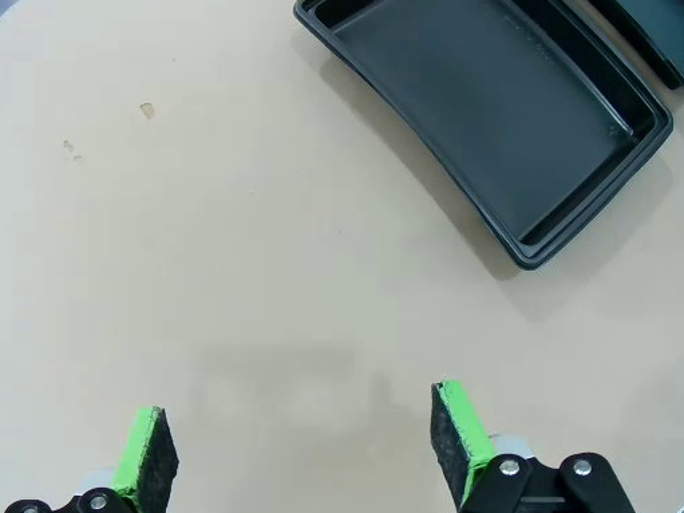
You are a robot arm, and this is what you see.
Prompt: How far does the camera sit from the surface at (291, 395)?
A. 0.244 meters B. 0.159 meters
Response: A. 0.244 meters

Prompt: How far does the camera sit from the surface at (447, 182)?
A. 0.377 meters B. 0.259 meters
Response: B. 0.259 meters

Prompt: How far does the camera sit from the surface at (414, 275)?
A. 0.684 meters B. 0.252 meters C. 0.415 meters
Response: B. 0.252 meters

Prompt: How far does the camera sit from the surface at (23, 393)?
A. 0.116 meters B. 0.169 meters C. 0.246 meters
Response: C. 0.246 meters

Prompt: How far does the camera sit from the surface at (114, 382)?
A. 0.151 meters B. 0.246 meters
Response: B. 0.246 meters

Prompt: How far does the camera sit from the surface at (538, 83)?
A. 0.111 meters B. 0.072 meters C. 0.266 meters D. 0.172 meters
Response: C. 0.266 meters

